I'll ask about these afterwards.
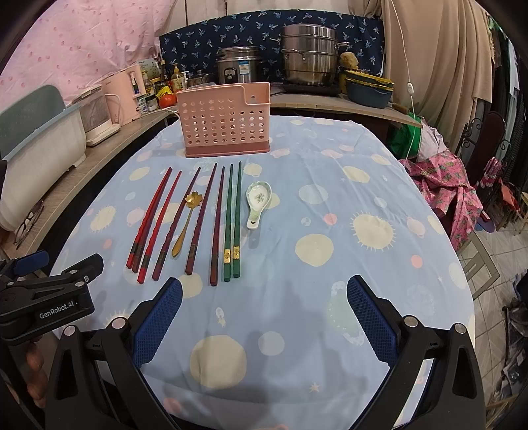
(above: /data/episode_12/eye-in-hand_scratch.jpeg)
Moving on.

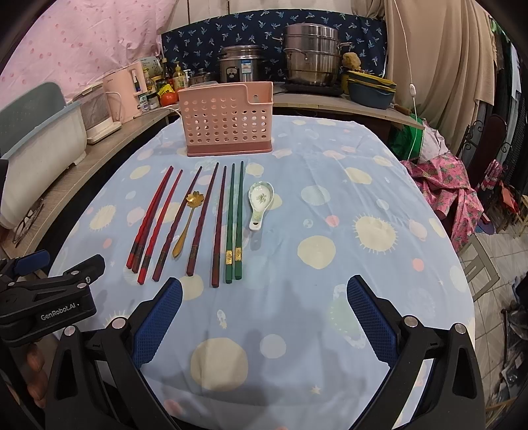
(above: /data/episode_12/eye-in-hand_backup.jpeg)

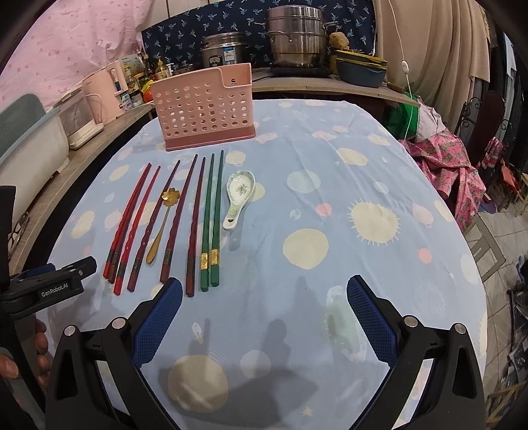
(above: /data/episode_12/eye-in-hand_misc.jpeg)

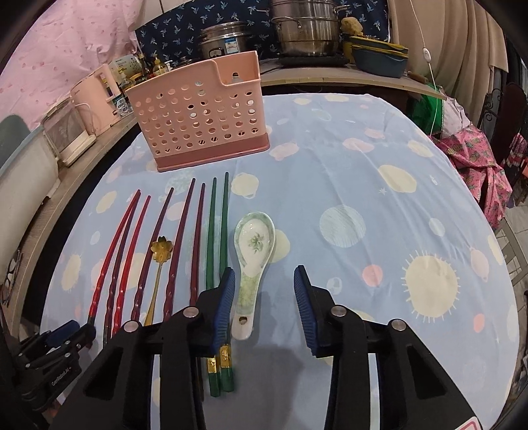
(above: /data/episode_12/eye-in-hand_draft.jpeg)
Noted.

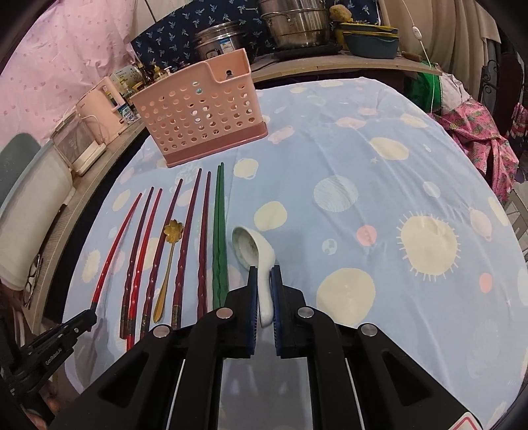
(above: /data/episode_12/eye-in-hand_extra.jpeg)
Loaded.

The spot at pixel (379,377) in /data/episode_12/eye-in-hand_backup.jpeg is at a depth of 12.9cm.
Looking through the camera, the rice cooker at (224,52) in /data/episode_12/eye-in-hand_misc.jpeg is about 70.5cm away.
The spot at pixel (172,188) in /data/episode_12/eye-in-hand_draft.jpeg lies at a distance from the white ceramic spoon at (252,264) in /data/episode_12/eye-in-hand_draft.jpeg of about 16.7cm.
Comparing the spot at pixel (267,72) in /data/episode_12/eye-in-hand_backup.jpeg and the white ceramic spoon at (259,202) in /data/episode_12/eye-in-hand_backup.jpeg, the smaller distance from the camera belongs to the white ceramic spoon at (259,202) in /data/episode_12/eye-in-hand_backup.jpeg.
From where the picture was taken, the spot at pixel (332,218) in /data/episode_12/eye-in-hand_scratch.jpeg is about 27.3cm away.
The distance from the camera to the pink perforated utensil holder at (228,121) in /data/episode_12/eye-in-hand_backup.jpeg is 35.8cm.
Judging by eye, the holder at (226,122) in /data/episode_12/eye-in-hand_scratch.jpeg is 36.3cm from the camera.
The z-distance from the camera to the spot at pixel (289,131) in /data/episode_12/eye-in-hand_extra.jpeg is 29.0cm.
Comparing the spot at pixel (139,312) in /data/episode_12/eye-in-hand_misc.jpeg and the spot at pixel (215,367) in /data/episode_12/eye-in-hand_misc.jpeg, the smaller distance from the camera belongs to the spot at pixel (139,312) in /data/episode_12/eye-in-hand_misc.jpeg.
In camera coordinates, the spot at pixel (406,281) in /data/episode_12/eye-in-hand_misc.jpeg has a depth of 16.7cm.
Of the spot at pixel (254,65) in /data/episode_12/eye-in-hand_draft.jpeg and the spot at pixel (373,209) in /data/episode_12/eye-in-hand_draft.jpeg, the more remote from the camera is the spot at pixel (254,65) in /data/episode_12/eye-in-hand_draft.jpeg.
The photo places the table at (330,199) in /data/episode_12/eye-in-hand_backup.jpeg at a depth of 30.1cm.
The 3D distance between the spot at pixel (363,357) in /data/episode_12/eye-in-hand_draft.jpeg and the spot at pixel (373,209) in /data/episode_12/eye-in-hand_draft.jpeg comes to 17.2cm.
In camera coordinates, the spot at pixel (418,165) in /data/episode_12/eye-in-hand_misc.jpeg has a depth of 68.6cm.
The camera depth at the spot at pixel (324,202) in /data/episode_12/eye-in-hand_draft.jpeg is 20.6cm.
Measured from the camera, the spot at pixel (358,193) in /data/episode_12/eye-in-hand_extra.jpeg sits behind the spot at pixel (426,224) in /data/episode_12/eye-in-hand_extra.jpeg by 4.1cm.
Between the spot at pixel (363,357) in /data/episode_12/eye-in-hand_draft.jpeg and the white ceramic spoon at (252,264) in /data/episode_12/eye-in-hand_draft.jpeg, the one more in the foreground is the spot at pixel (363,357) in /data/episode_12/eye-in-hand_draft.jpeg.
